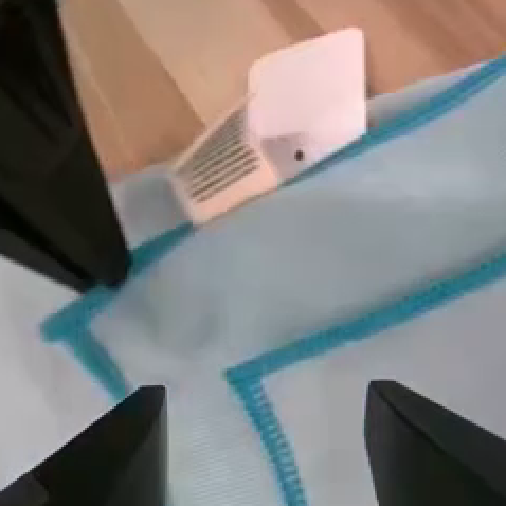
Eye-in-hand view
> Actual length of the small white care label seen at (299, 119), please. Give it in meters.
0.066 m
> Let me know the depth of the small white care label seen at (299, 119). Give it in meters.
0.196 m
